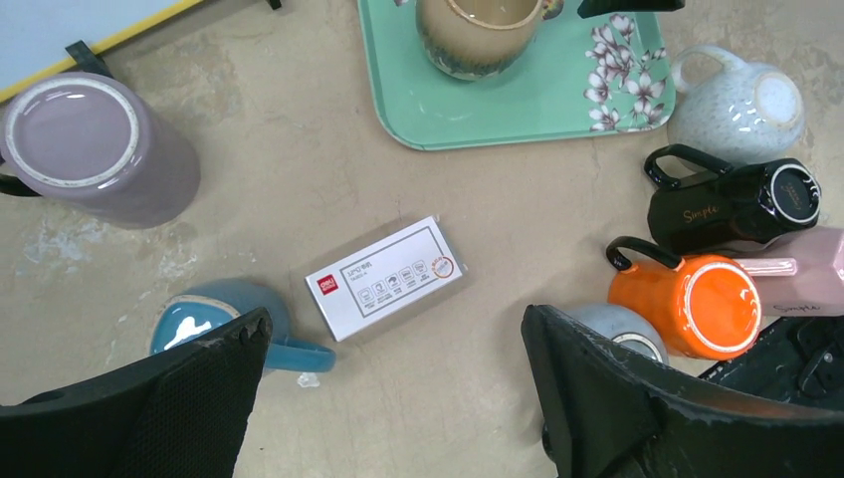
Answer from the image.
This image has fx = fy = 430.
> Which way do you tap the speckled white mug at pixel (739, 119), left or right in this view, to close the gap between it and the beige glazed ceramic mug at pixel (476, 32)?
left
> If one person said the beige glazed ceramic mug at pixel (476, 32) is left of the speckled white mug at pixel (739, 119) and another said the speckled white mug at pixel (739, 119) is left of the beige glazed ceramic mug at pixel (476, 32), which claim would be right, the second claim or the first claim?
the first claim
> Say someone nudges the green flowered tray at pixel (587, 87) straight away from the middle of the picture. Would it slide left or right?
right
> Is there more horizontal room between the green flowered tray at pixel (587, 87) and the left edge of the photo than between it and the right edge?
yes
